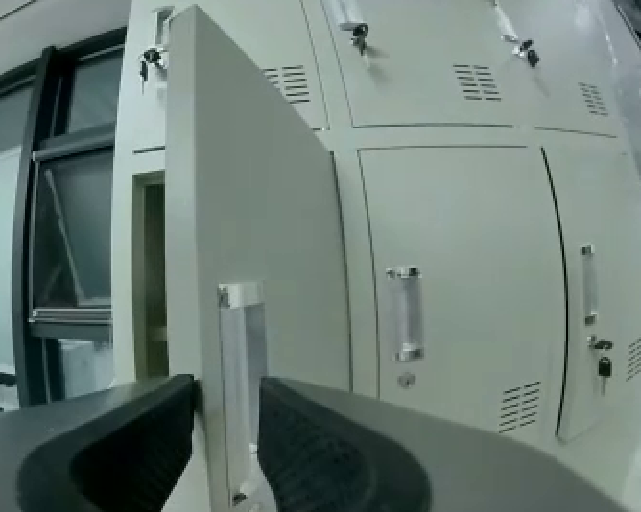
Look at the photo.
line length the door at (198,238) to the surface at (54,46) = 198.3 cm
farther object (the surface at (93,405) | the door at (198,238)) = The door at (198,238)
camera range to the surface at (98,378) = 108.7 cm
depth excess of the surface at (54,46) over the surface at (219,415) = 81.5 cm
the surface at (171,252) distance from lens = 10.8 cm
